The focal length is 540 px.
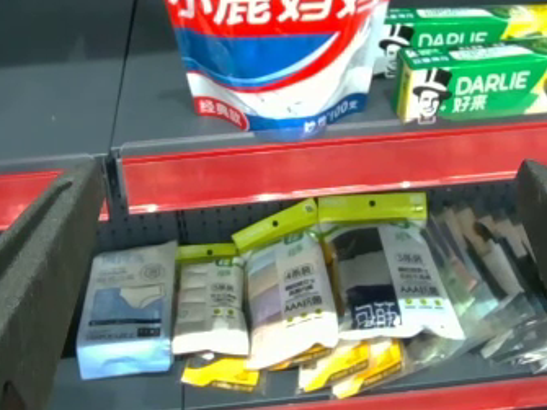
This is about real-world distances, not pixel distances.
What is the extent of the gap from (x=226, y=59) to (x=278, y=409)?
635 millimetres

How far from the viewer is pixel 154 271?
0.81 metres

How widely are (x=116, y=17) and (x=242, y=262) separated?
43.8 cm

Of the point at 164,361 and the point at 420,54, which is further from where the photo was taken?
the point at 164,361

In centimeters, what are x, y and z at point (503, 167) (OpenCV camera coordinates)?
(18.2, -3.0, 41.7)

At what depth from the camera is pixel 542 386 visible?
1082 millimetres

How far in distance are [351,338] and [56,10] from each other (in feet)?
1.96

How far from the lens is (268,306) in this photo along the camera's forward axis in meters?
0.81

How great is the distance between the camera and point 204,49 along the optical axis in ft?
1.15

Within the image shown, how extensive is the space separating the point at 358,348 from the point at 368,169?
1.624ft

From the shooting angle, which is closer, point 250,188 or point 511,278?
point 250,188

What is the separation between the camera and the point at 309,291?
80.2 centimetres

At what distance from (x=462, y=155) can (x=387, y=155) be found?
5.9 centimetres

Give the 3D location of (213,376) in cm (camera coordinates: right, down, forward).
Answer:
(-9.1, 26.0, 80.1)

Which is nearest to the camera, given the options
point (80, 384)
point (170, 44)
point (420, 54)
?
point (420, 54)

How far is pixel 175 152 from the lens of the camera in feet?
1.28

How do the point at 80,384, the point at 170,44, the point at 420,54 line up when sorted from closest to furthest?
1. the point at 420,54
2. the point at 170,44
3. the point at 80,384

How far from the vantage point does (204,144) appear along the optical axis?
0.39 metres

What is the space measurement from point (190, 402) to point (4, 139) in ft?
1.67

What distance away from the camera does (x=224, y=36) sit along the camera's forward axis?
337 mm

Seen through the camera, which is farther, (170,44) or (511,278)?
(511,278)

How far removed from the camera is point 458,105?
0.38m

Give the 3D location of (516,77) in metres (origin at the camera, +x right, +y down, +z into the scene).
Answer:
(0.171, -0.090, 0.369)
